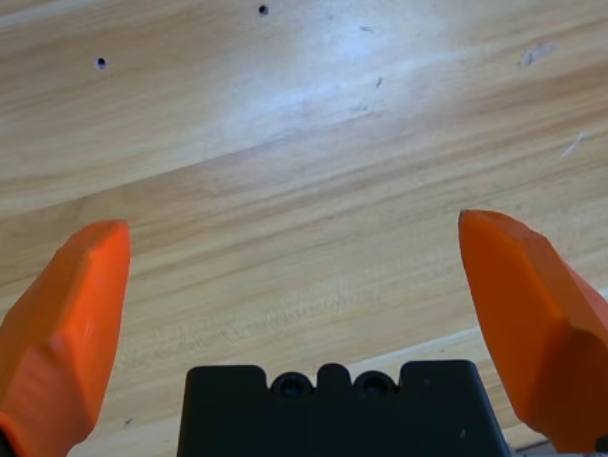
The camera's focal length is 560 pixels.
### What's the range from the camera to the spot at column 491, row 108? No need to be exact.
Close to 0.26 meters.

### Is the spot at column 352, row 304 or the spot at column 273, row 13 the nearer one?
The spot at column 273, row 13 is closer to the camera.

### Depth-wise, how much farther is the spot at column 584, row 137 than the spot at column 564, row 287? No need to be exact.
0.16 meters behind.

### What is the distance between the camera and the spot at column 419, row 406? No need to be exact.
It's 0.08 meters away.

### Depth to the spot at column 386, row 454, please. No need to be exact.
Roughly 0.07 meters.

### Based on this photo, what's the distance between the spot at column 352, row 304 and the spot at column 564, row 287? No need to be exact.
Looks like 0.19 meters.

